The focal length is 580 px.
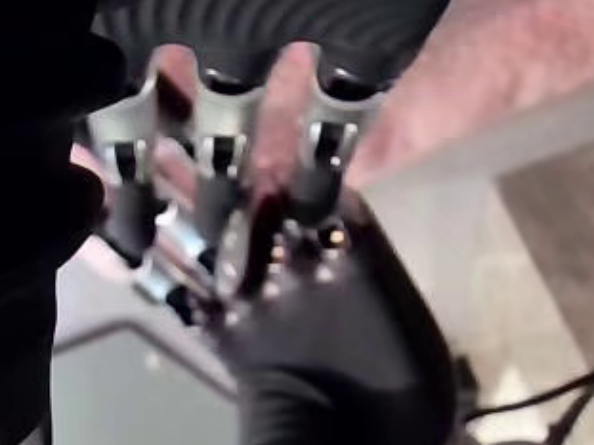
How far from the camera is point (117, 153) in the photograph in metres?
0.17

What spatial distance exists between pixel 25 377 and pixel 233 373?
183mm

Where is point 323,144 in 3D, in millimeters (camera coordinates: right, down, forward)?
(7, -23, 186)

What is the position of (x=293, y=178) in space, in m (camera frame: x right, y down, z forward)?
(-0.002, -0.015, 0.213)

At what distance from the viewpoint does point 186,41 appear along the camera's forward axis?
96 millimetres

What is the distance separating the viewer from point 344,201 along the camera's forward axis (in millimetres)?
225

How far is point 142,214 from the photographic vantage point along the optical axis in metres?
0.20

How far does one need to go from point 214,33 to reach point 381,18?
0.088 feet

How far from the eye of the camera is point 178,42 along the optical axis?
0.10 m

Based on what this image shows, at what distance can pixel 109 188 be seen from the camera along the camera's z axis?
7.41 inches

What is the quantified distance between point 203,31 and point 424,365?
165 mm

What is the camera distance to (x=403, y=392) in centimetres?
23.1

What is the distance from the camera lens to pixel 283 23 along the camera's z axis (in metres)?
0.10

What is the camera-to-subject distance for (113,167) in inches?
7.05

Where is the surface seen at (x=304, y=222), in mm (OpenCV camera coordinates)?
(2, 0, 224)
